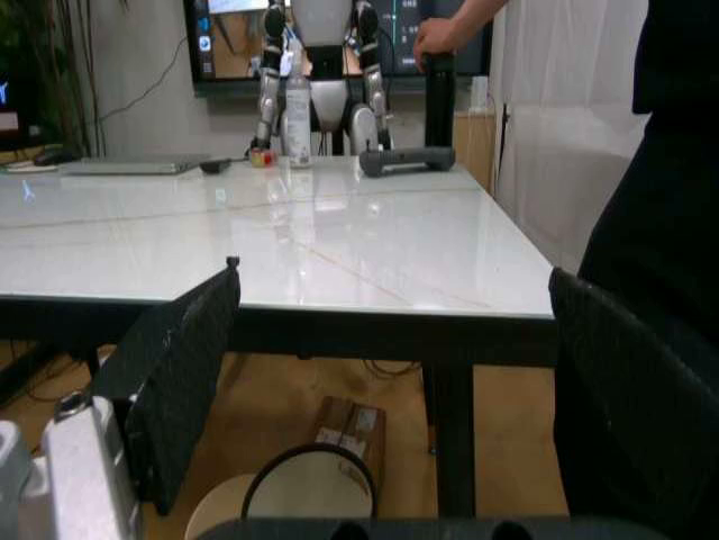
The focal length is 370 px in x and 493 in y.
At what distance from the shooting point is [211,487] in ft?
3.87

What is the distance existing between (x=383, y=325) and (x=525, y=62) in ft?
6.18

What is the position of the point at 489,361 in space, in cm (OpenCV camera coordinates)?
(11.5, 5.9, 31.4)

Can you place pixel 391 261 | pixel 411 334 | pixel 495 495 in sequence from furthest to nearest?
pixel 495 495 > pixel 391 261 > pixel 411 334

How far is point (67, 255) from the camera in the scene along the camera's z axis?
42.8cm

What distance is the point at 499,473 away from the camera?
1197 mm

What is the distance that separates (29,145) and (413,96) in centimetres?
216.3

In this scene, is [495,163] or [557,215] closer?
[557,215]

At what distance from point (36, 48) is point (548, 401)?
3252 mm

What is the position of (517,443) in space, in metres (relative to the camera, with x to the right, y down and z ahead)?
(0.577, 0.467, 1.294)

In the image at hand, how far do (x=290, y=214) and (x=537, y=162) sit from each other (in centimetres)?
149.9

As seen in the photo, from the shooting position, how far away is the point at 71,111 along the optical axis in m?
2.52

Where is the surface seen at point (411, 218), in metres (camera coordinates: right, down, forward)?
(0.079, -0.055, 0.518)

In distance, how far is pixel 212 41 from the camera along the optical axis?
2470 mm

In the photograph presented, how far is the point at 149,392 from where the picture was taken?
0.233 ft

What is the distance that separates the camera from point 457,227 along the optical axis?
48.0 cm

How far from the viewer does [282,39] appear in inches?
44.50

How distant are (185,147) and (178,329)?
119.78 inches

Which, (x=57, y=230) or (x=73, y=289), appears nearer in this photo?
(x=73, y=289)

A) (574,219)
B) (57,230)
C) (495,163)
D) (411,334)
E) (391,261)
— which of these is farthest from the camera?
(495,163)

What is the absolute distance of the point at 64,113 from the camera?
7.941 feet

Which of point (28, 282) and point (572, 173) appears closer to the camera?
point (28, 282)

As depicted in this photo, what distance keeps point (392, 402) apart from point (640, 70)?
3.957 feet
